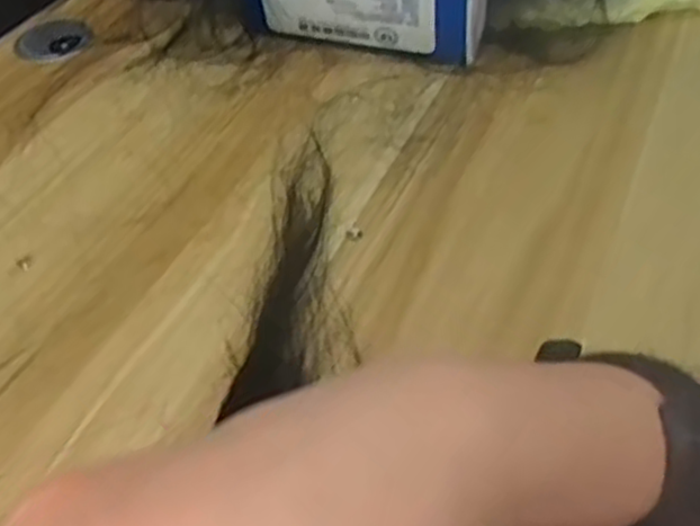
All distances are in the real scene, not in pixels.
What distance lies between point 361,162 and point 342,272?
9.6 cm

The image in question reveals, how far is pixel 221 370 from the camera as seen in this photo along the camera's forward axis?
1.358 ft

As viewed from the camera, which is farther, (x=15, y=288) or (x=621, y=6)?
(x=621, y=6)

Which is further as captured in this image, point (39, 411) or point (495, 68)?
point (495, 68)

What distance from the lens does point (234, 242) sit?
47.7 centimetres

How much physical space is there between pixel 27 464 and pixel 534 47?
44.0 cm

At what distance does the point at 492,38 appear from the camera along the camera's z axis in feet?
2.086

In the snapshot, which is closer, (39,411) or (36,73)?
(39,411)

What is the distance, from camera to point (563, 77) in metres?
0.585

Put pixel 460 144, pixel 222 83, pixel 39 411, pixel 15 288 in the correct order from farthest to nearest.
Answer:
1. pixel 222 83
2. pixel 460 144
3. pixel 15 288
4. pixel 39 411

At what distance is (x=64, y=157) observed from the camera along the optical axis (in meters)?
0.541

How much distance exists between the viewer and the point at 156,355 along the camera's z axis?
43.0 cm

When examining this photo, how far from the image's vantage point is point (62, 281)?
464 mm

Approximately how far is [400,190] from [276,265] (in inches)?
3.96

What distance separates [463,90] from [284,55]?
14.4 centimetres

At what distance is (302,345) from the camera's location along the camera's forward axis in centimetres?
41.6

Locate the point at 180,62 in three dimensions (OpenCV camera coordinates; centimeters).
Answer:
(-12.3, -14.5, 59.9)

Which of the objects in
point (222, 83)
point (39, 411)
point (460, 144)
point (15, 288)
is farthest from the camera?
point (222, 83)

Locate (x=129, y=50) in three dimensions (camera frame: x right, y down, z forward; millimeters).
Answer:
(-166, -161, 624)

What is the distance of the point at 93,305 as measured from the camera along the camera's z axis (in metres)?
0.456

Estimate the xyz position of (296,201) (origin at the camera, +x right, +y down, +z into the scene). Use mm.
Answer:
(-32, -37, 501)

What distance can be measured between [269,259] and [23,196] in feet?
0.567

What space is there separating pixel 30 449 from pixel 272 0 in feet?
1.193
